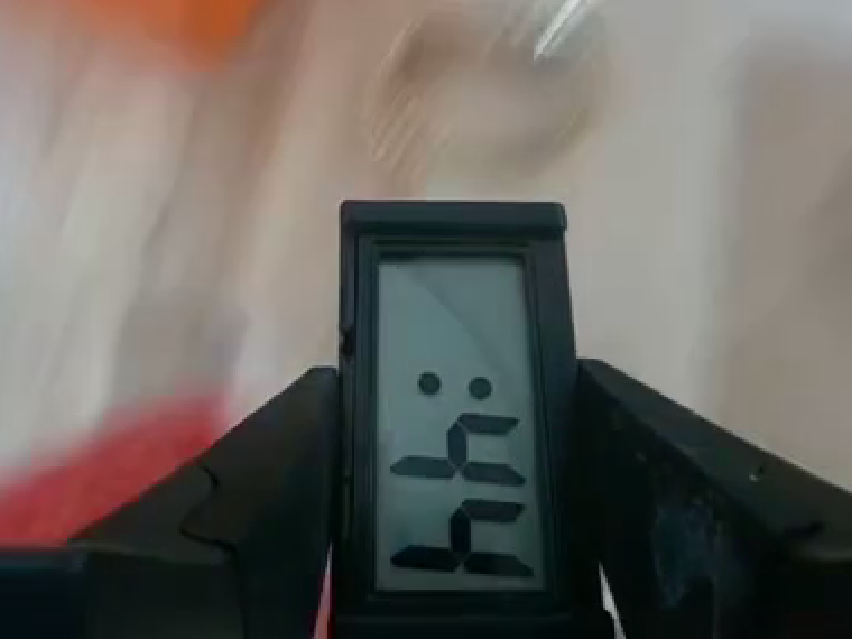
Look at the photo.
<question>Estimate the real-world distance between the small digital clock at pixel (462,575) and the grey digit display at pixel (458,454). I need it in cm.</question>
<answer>about 1.6 centimetres</answer>
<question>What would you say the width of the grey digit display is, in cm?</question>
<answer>about 2.2 centimetres</answer>
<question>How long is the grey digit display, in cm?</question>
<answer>about 4.7 centimetres</answer>
